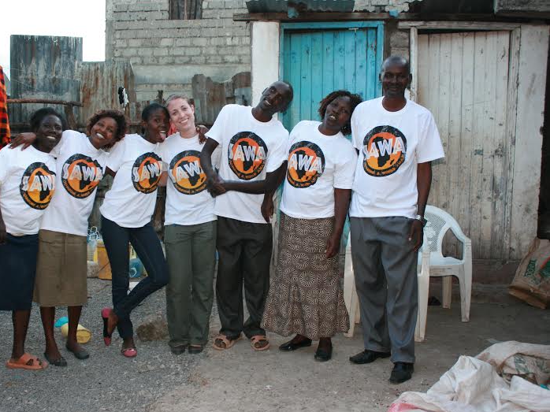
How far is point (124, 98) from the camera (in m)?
7.684
